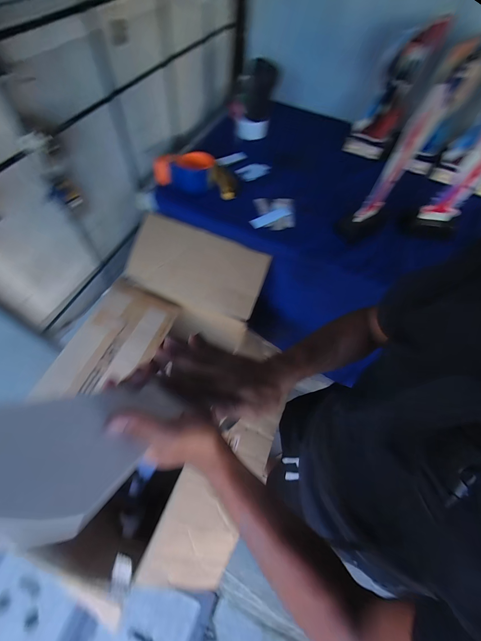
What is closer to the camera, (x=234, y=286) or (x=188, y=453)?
(x=188, y=453)

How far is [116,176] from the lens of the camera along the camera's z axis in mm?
613

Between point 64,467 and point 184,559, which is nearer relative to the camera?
point 64,467

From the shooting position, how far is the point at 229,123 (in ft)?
2.504

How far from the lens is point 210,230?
0.659 m

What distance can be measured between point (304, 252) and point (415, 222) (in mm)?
285

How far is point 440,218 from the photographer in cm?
62.9

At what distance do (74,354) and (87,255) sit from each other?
0.240 metres

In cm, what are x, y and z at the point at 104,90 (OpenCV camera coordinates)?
(-26.5, -44.8, 50.3)

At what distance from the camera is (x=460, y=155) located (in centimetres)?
71.1

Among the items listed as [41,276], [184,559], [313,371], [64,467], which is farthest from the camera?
[41,276]

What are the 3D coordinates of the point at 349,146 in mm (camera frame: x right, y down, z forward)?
(328, -523, 782)

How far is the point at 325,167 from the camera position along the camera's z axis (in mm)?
808

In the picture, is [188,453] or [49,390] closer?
[188,453]

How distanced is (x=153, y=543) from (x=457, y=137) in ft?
3.913

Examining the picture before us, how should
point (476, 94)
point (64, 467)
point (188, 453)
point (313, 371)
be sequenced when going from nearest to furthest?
point (64, 467)
point (188, 453)
point (313, 371)
point (476, 94)

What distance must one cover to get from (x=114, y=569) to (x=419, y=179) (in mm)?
1156

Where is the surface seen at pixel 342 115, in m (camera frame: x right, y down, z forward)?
(0.428, -0.869, 1.096)

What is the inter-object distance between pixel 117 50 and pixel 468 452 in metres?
0.805

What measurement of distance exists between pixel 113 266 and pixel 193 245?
0.257m

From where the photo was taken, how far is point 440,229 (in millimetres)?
637

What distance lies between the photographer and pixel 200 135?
2.672 ft

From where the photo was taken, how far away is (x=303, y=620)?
0.796 ft
